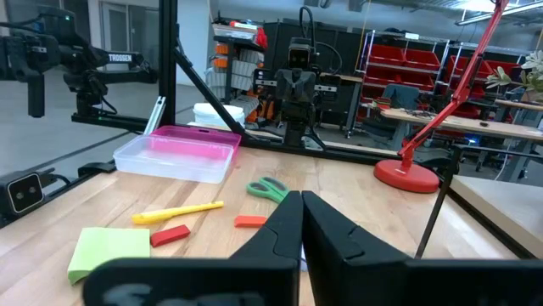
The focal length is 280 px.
I'm aiming for the green scissors: left or right from here?
Left.
From where this photo was taken, how far away is the red block at column 166, row 236?
Roughly 35.5cm.
In gripper-forward terms, how far away is the green scissors from the tips?
Roughly 36.7cm.
How far should the fingers shift up or down, in the wrist frame, to be in line with the red block at column 166, row 236?
16.8cm down.
How far ahead, along the approach direction, is the yellow highlighter from the gripper fingers?
Roughly 23.6cm.
how about the yellow highlighter, up or down from the gripper axis in the gripper cam?
Down.
What lateral offset separates the red block at column 166, row 236 from the gripper's fingertips?
14.8cm to the left.
